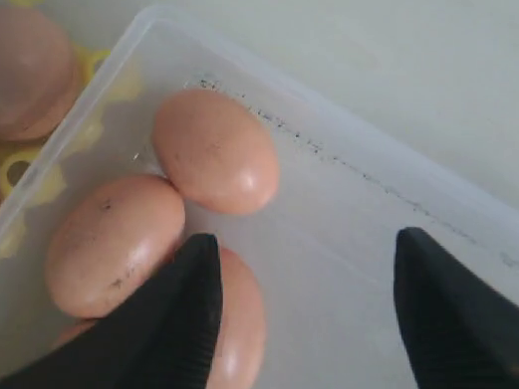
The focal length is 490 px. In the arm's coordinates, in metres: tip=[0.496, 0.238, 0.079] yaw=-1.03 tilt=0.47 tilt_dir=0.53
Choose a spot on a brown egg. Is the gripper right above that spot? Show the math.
Brown egg: at (214, 149)
Going straight down, the gripper lands at: (297, 231)
Gap right in the image ≈ -0.033 m
Gap up in the image ≈ 0.033 m
Image right, in the arm's axes = (cos(yaw), sin(yaw)) = (cos(-1.03), sin(-1.03)) = (0.515, -0.857)
Image up, in the arm's axes = (-sin(yaw), cos(yaw)) = (0.857, 0.515)
Move = gap right × image right + gap up × image up = -0.033 × (0.515, -0.857) + 0.033 × (0.857, 0.515) = (0.011, 0.045) m
Goal = tip + move = (0.496, 0.238) + (0.011, 0.045) = (0.507, 0.283) m
Length of the move = √(0.011² + 0.045²) = 0.046 m
Lined up (within 0.02 m)? 0.046 ≥ 0.02, so no
